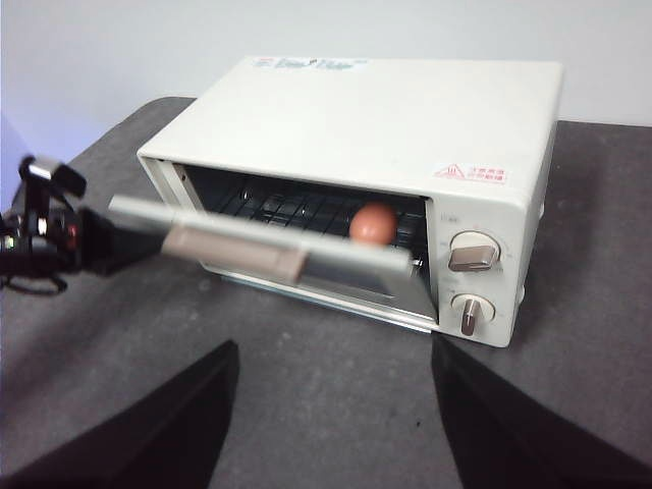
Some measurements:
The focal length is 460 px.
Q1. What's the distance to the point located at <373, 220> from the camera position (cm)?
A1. The image puts the point located at <373, 220> at a depth of 45.8 cm.

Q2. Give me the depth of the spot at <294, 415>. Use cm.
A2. From the lens, the spot at <294, 415> is about 44.0 cm away.

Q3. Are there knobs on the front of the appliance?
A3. Yes, two of them.

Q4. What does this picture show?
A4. A white toaster oven with its door partly open and a rounded reddish-orange object inside sits on a dark surface, with a black robotic gripper near the door at the left.

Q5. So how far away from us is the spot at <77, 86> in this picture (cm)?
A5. The range from the camera to the spot at <77, 86> is 106.2 cm.

